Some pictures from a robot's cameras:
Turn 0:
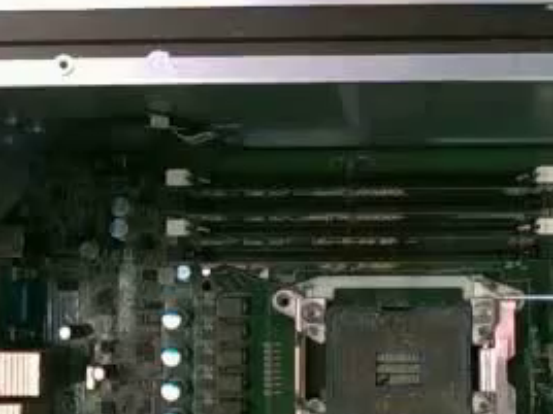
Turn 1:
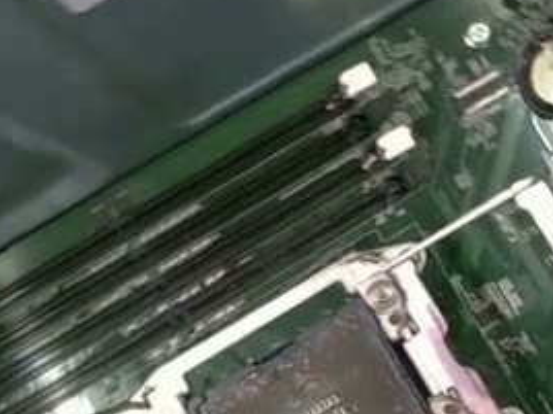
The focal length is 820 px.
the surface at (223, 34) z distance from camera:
19.0 cm
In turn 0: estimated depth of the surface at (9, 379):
32.3 cm
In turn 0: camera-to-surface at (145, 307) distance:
34.8 cm
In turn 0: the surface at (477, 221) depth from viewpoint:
32.9 cm
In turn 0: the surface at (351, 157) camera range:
34.1 cm
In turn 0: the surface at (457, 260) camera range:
33.0 cm
